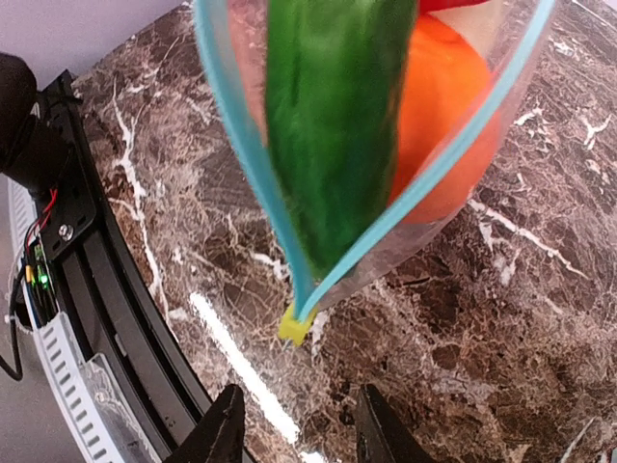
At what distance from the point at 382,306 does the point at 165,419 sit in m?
0.157

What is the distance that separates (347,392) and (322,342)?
1.29 inches

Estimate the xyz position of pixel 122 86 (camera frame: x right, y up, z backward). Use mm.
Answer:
(-198, 163, -309)

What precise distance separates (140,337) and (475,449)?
8.98 inches

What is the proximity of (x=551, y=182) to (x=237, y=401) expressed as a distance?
9.74 inches

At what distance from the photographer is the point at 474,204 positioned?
0.655 ft

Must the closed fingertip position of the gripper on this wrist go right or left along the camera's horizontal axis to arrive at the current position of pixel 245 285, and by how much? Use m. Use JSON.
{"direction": "left", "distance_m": 0.035}

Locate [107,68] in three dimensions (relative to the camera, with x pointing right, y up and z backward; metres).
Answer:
(-0.242, 0.206, -0.333)

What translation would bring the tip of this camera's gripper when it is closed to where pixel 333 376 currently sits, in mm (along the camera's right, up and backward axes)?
(19, -31, -84)

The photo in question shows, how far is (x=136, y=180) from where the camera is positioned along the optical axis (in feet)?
0.829

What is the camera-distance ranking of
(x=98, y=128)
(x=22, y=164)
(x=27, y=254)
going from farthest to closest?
(x=98, y=128)
(x=27, y=254)
(x=22, y=164)

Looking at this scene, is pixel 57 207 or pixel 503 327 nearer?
pixel 503 327

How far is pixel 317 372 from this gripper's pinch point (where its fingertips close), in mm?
92

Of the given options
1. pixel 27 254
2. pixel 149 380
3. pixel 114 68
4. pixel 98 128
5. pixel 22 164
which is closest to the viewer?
pixel 149 380

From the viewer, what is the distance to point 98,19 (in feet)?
1.078

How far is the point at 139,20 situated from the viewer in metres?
0.353

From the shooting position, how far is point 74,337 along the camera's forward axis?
20.8 cm

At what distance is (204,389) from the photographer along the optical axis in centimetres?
18.6

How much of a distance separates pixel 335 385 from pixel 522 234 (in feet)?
0.507

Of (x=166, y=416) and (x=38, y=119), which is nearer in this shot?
(x=166, y=416)

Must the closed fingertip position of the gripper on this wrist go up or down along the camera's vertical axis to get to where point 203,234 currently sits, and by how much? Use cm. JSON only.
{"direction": "up", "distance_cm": 5.0}

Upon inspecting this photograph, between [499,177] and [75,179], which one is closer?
[499,177]

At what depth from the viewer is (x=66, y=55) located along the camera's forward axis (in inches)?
13.49

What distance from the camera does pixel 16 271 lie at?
0.800 feet

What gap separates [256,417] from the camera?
175 millimetres

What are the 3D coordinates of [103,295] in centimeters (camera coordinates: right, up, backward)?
(-14.9, -4.8, -21.8)

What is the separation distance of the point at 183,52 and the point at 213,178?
18.2 centimetres
